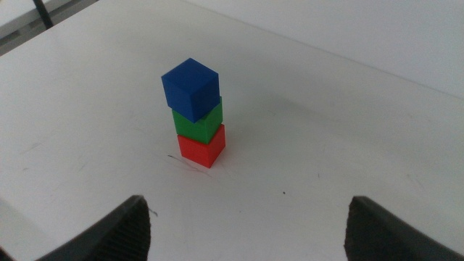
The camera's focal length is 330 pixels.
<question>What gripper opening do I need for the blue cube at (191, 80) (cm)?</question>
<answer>7.5cm</answer>
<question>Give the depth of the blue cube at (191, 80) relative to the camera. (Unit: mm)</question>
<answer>394mm</answer>
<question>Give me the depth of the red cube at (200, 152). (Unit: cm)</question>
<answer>47.5cm</answer>
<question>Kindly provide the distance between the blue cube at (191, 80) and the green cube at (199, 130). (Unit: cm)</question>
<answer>7.7cm</answer>
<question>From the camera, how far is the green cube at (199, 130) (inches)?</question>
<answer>17.4in</answer>
